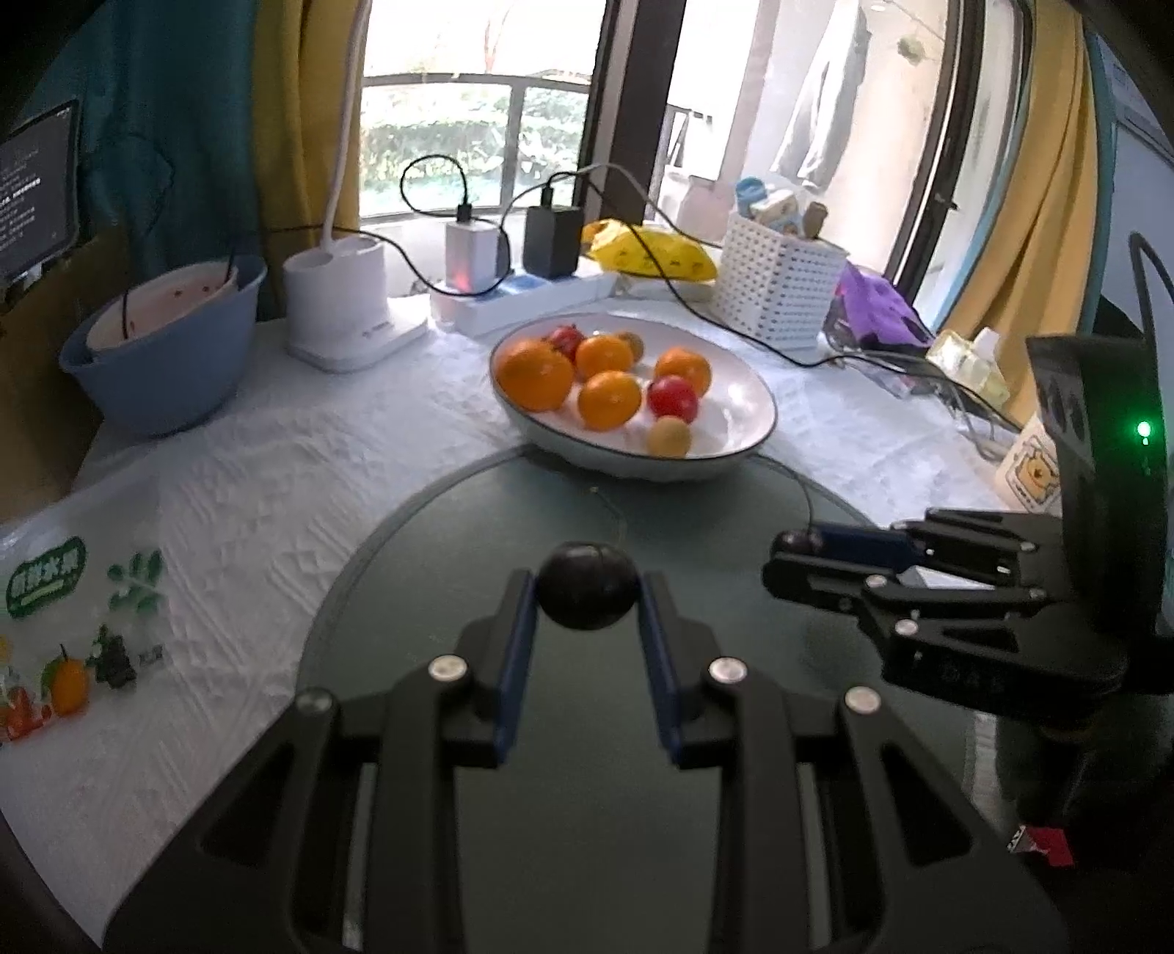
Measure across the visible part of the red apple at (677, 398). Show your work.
Physical span: about 3.0 cm
Edges: (647, 393), (699, 402)
Span in the image = sqrt((699 - 647)^2 + (402 - 393)^2) = 53 px
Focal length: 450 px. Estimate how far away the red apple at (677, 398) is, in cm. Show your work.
Distance = focal length * physical span / span in the image = 450 * 3.0 / 53 = 25.5 cm
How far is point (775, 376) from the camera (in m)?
0.356
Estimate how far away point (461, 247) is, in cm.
32.4
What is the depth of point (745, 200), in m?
0.339
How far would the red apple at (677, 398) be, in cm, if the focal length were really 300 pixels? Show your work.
Distance = focal length * physical span / span in the image = 300 * 3.0 / 53 = 17.0 cm
